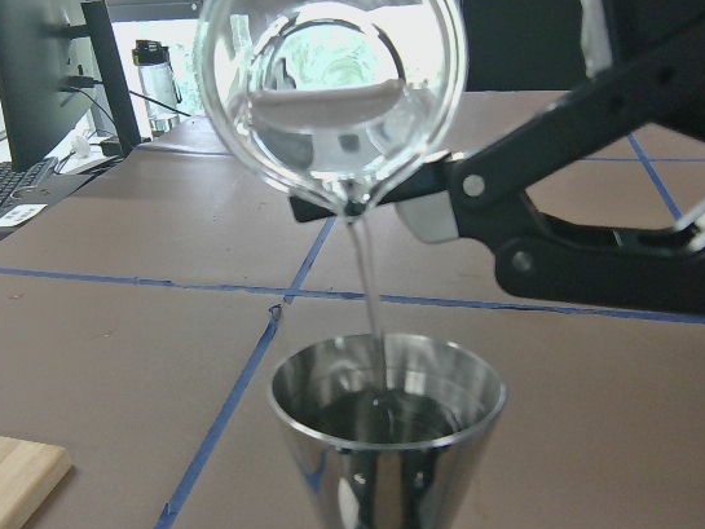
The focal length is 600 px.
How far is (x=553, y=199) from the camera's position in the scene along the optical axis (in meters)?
0.755

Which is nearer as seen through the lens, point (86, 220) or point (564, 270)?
point (564, 270)

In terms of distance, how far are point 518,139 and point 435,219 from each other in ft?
0.089

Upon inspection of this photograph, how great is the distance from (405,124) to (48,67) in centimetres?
97.5

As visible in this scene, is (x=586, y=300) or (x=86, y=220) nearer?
(x=586, y=300)

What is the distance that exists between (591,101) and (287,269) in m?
0.527

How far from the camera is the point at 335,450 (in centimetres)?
16.2

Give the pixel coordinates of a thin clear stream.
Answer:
(370, 278)

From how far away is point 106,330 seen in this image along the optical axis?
21.85 inches

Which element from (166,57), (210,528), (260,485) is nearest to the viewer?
(210,528)

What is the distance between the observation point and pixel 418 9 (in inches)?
5.05

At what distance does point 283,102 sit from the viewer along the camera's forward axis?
0.136 meters

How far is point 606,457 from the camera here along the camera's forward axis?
0.394 metres

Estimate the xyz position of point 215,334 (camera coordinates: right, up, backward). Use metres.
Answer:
(-0.124, -0.063, -0.540)

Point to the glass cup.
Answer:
(331, 78)

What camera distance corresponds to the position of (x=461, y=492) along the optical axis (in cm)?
18.4

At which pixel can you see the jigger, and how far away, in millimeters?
(387, 449), 155 millimeters

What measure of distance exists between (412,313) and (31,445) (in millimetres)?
321

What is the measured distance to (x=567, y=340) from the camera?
50.5cm

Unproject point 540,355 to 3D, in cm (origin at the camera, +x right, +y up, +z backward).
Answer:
(15.2, -7.3, -49.0)
